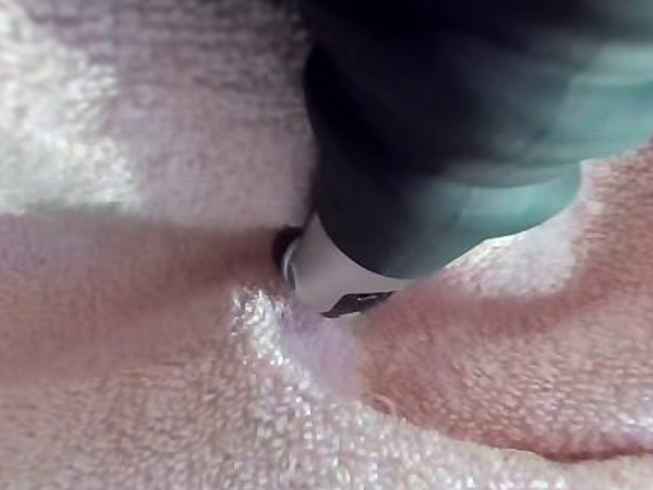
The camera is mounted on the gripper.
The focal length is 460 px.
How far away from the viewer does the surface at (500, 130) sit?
7.0cm
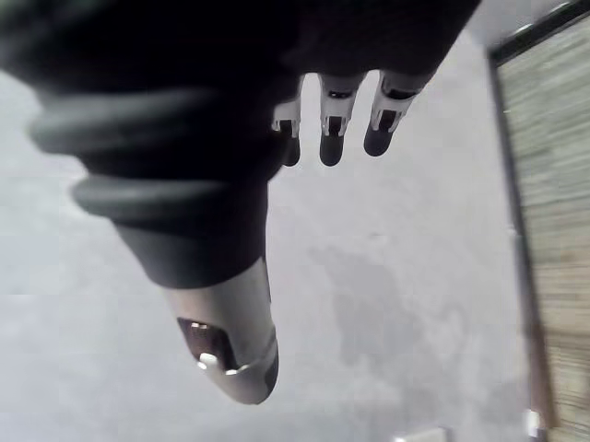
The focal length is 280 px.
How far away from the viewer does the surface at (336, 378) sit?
28.7cm
